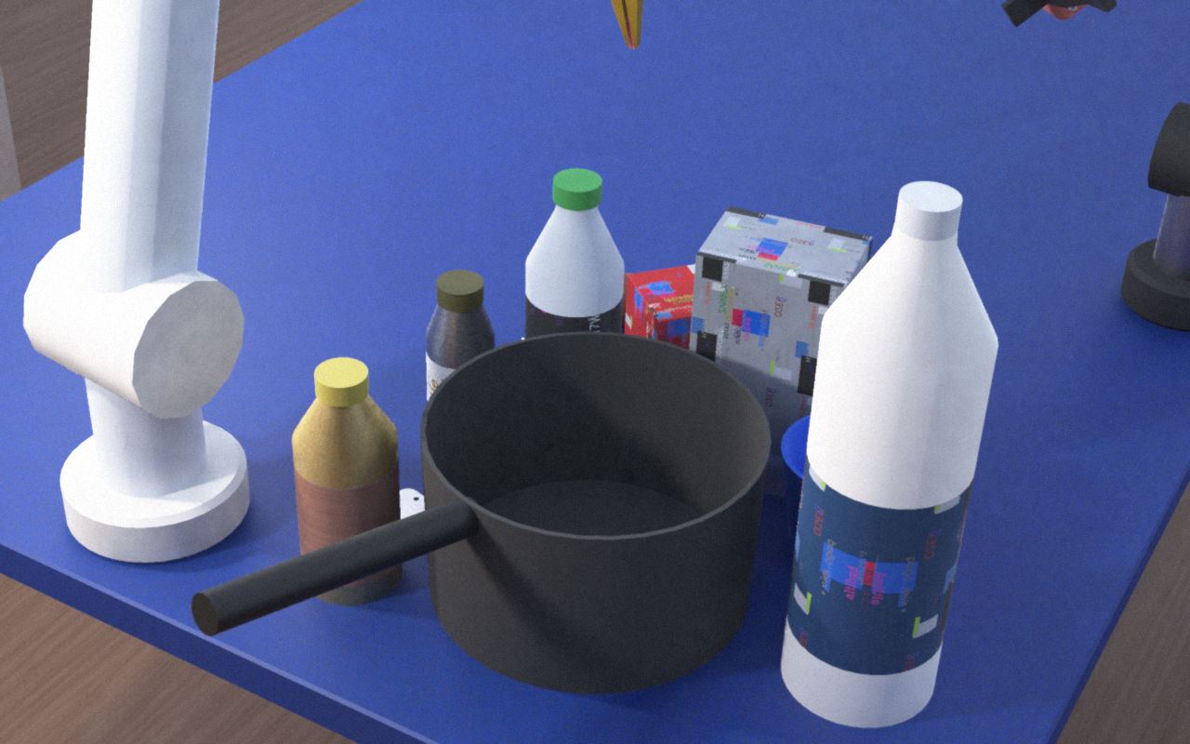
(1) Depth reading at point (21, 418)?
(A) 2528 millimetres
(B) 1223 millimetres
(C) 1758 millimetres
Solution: (B)
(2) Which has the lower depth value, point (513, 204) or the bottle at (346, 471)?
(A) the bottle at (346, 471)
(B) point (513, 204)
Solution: (A)
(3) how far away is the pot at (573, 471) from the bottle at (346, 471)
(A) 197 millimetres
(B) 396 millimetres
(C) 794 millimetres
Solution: (A)
